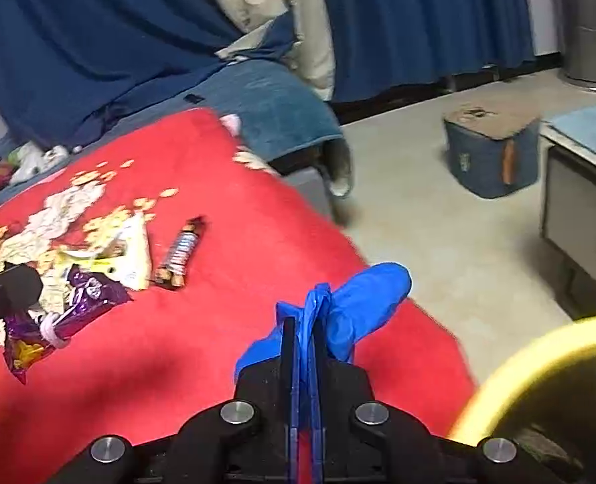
### Camera-wise, the spot at pixel (344, 202) or the spot at pixel (462, 248), which is closer?
The spot at pixel (462, 248)

### Ranking the spot at pixel (318, 373) and the spot at pixel (206, 1) by distance from the camera, which comes out farther?
The spot at pixel (206, 1)

### Give me the difference in range between the spot at pixel (359, 11) and the spot at pixel (278, 424), the first being farther. (in cm)
155 cm

### Does the spot at pixel (91, 397) lie beyond 10 cm of the camera?
Yes

### Estimate the real-world distance between the spot at pixel (359, 11) and the spot at pixel (206, 1). (in cm)
68 cm

